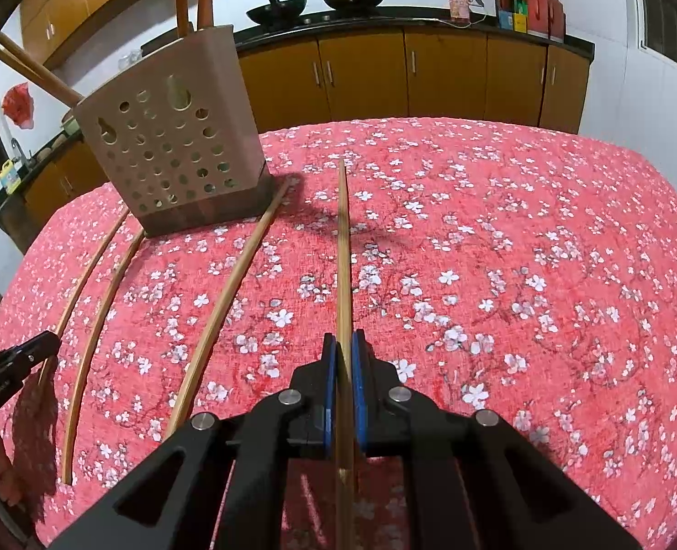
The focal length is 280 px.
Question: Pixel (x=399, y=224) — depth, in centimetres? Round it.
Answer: ~18 cm

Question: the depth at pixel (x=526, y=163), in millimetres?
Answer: ~218 mm

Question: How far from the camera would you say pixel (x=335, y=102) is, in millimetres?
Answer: ~1136 mm

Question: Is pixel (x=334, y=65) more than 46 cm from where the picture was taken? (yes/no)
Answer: yes

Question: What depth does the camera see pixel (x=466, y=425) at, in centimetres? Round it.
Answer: ~7 cm

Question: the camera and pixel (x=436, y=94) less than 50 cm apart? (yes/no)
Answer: no

